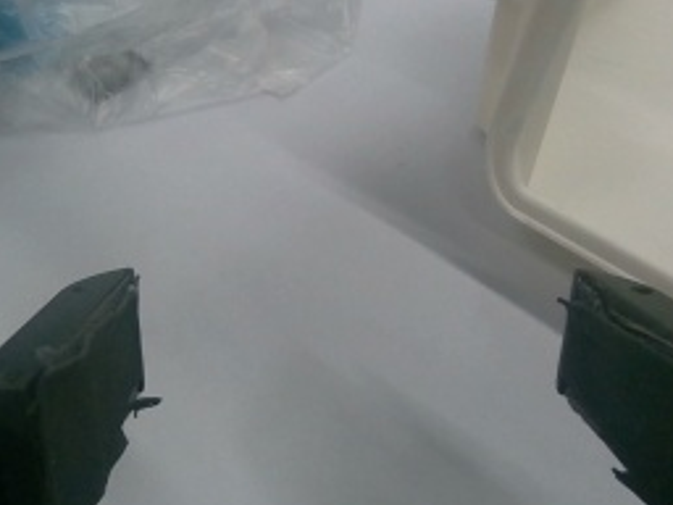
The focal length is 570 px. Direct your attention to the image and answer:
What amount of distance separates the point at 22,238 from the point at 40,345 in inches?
4.19

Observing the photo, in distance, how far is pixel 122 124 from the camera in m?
0.189

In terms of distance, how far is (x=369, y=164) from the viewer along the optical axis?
186 mm

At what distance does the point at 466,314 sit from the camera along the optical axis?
0.153 metres

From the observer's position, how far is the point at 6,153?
0.585ft

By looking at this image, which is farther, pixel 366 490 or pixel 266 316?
pixel 266 316

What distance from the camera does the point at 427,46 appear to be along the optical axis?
0.754ft

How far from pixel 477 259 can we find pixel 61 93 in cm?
14.6

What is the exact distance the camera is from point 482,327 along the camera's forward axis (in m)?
0.151

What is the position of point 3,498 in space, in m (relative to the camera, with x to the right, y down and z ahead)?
(-0.038, 0.028, 0.062)

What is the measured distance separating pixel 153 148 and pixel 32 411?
0.136m

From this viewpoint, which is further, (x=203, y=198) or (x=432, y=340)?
(x=203, y=198)

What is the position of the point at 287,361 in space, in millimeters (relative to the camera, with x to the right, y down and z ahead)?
(-12, 27, 140)

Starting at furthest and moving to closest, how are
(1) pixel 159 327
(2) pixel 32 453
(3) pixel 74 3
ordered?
(3) pixel 74 3 → (1) pixel 159 327 → (2) pixel 32 453

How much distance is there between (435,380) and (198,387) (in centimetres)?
5.7

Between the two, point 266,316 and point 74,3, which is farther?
point 74,3

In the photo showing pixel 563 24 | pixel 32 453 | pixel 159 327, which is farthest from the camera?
pixel 159 327

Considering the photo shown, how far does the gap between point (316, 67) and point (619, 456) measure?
6.76 inches

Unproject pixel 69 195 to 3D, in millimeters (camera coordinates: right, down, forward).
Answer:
(-82, -17, 169)

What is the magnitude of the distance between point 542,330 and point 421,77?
0.109 meters

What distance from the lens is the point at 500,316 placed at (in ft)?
0.501

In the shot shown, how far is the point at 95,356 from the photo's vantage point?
0.240 ft

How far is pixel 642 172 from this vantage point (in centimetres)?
19.0
